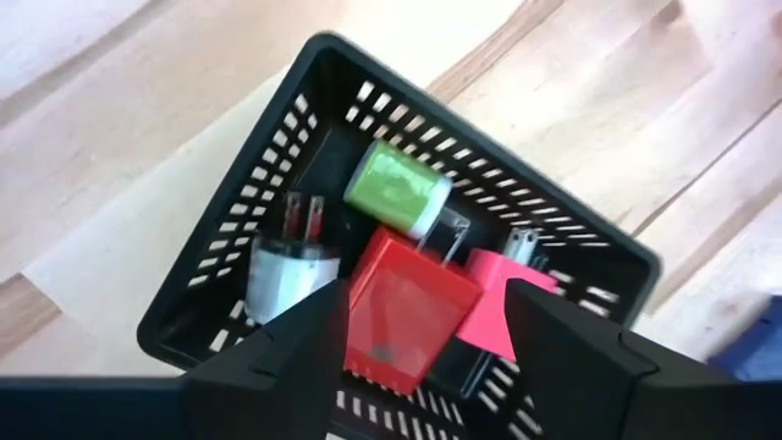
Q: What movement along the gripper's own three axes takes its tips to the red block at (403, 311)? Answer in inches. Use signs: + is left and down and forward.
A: +0.3, +1.2, +1.5
